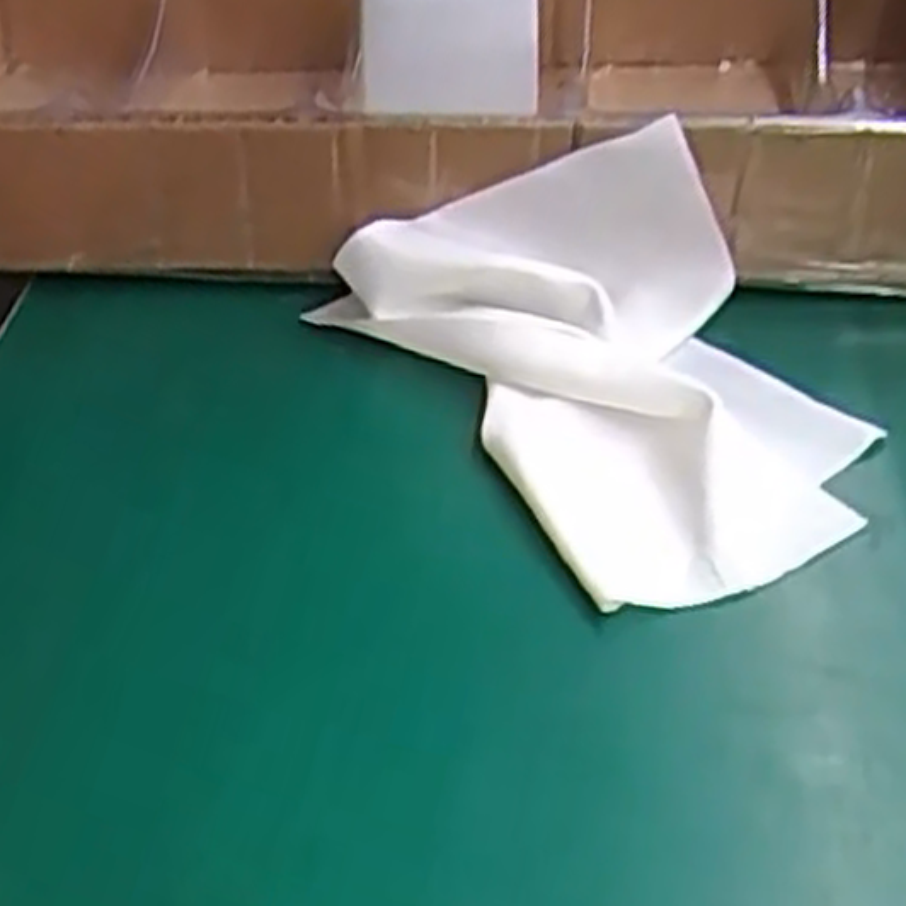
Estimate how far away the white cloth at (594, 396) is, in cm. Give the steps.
Opposite edges: (472, 193), (737, 595)
Real span ≈ 12.7 cm
Span in the image = sqrt((737 - 472)^2 + (595 - 193)^2) = 481 px
Focal length ≈ 1340 px
Distance from the camera = focal length * real span / span in the image = 1340 * 12.7 / 481 = 35.4 cm
